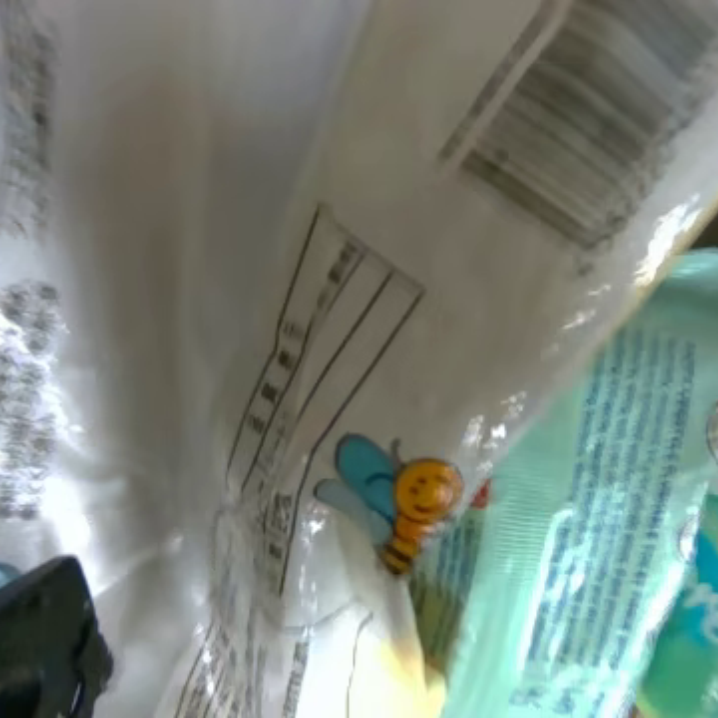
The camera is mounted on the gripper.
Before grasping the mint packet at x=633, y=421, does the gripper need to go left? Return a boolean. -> false
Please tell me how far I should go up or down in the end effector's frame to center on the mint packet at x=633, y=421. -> 2.0cm up
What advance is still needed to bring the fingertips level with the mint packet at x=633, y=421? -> 1.4cm
